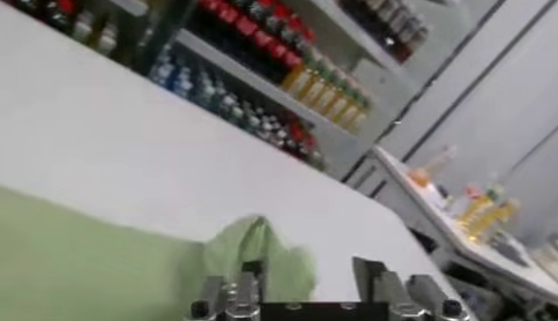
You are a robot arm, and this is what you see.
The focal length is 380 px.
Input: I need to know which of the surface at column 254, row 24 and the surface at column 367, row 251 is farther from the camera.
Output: surface at column 254, row 24
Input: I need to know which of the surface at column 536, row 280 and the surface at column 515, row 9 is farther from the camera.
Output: surface at column 515, row 9
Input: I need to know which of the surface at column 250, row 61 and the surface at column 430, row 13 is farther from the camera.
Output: surface at column 430, row 13
